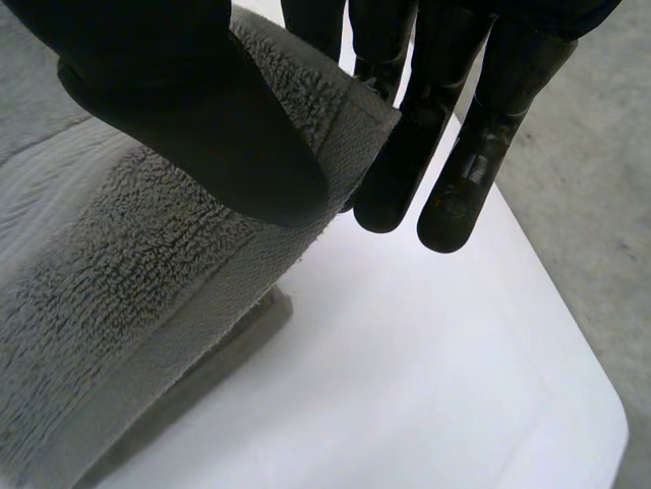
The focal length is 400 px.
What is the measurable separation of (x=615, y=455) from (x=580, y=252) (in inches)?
11.00

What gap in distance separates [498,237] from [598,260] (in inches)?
5.70

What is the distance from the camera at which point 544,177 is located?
59.9 cm

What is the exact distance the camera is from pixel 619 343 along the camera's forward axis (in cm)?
58.0

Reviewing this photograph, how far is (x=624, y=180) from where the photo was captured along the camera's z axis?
1.741ft

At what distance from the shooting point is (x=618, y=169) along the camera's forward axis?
0.532 m

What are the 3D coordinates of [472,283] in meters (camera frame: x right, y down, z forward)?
(0.196, 0.055, 0.521)

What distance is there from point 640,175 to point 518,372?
11.89 inches

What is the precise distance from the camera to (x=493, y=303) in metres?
0.528

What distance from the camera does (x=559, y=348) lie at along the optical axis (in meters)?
0.565

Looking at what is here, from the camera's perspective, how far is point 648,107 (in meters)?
0.496

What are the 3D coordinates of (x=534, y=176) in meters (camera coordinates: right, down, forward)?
(0.325, -0.098, 0.609)

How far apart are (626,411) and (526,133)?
1.449 feet

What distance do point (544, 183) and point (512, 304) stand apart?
0.642 feet

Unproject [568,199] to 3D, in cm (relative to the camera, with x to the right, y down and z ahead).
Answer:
(36.1, -6.2, 58.3)

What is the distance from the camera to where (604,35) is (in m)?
0.510

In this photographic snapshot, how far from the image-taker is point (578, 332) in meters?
0.601

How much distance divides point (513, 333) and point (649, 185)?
25.8 cm
